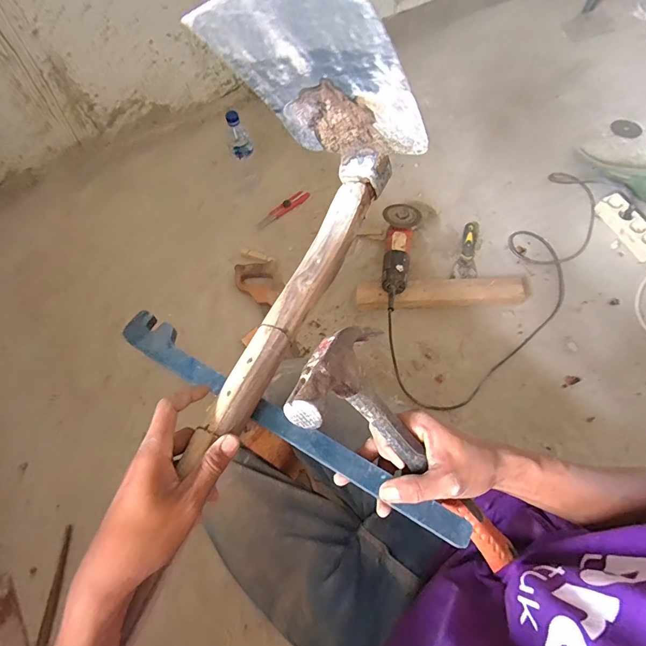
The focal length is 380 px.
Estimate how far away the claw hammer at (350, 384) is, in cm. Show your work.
Opposite edges: (292, 389), (515, 554)
Actual size parallel to the image plane: about 26.0 cm
Size in pixels = sqrt((515 - 292)^2 + (554 - 389)^2) = 277 px
Distance from the camera = focal length * actual size / size in pixels = 380 * 26.0 / 277 = 35.7 cm
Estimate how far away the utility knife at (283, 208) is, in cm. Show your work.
Opposite edges: (258, 224), (309, 192)
Actual size parallel to the image plane: about 17.5 cm
Size in pixels = sqrt((309 - 258)^2 + (224 - 192)^2) = 60 px
Distance from the camera = focal length * actual size / size in pixels = 380 * 17.5 / 60 = 110.8 cm
